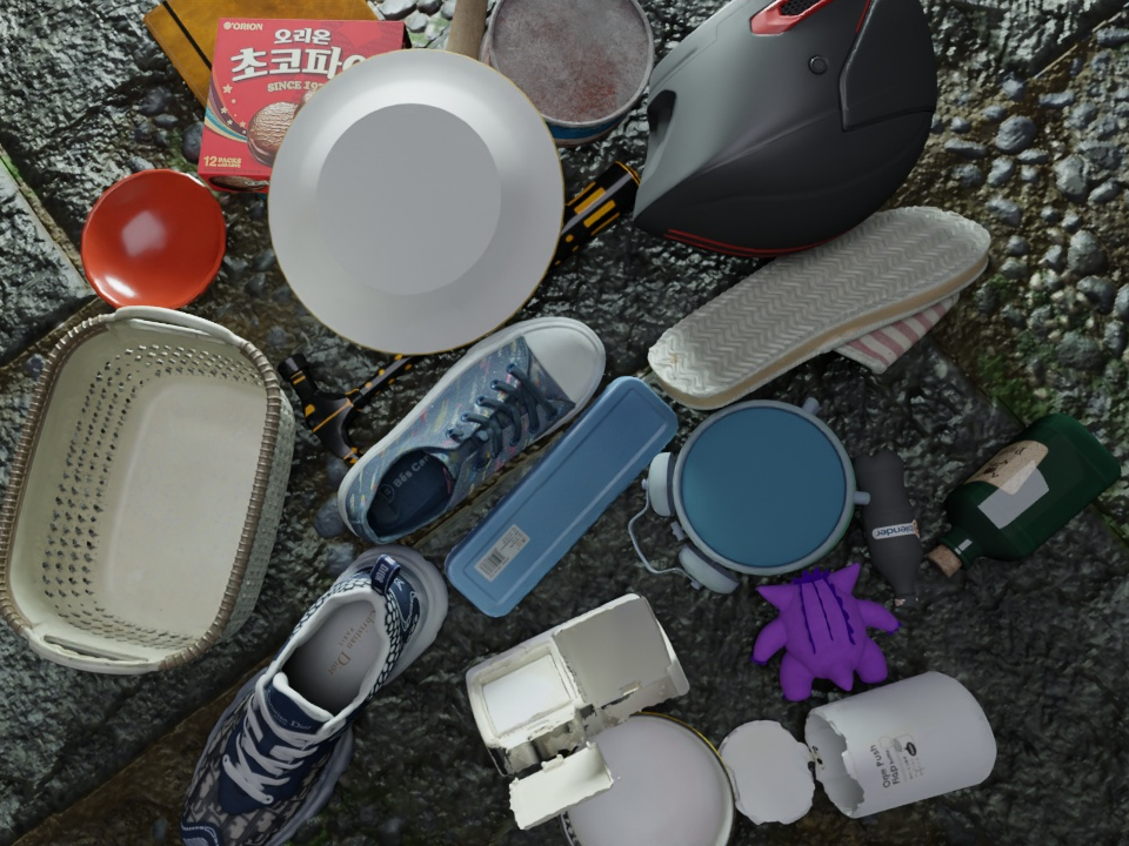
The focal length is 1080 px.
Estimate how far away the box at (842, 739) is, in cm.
73.1
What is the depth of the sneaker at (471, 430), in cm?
78.6
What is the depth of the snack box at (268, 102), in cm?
86.3
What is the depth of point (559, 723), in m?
0.660
